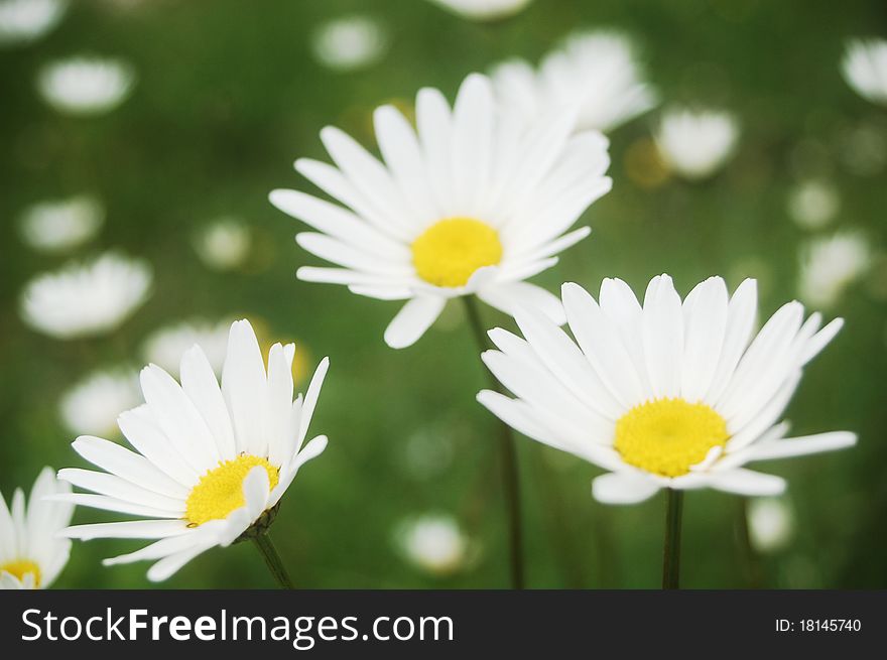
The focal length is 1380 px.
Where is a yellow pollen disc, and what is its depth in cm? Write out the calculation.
Location: (668, 435)
Edge pixels: (615, 441), (726, 429)
Apparent size = sqrt((726 - 615)^2 + (441 - 429)^2) = 112 px
Real size: about 1.5 cm
Depth = focal length * real size / apparent size = 1380 * 1.5 / 112 = 18.5 cm
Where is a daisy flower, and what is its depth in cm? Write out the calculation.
Location: (662, 387)
Edge pixels: (490, 369), (853, 435)
Apparent size = sqrt((853 - 490)^2 + (435 - 369)^2) = 369 px
Real size: about 5.0 cm
Depth = focal length * real size / apparent size = 1380 * 5.0 / 369 = 18.7 cm
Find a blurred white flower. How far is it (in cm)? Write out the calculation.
Location: (579, 82)
Edge pixels: (494, 84), (649, 86)
Apparent size = sqrt((649 - 494)^2 + (86 - 84)^2) = 155 px
Real size: about 3.8 cm
Depth = focal length * real size / apparent size = 1380 * 3.8 / 155 = 33.8 cm
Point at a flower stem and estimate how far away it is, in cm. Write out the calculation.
Location: (506, 460)
Edge pixels: (470, 295), (522, 587)
Apparent size = sqrt((522 - 470)^2 + (587 - 295)^2) = 297 px
Real size: about 4.8 cm
Depth = focal length * real size / apparent size = 1380 * 4.8 / 297 = 22.3 cm
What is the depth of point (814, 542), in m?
0.298
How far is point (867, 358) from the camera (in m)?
0.360
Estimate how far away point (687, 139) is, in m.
0.349
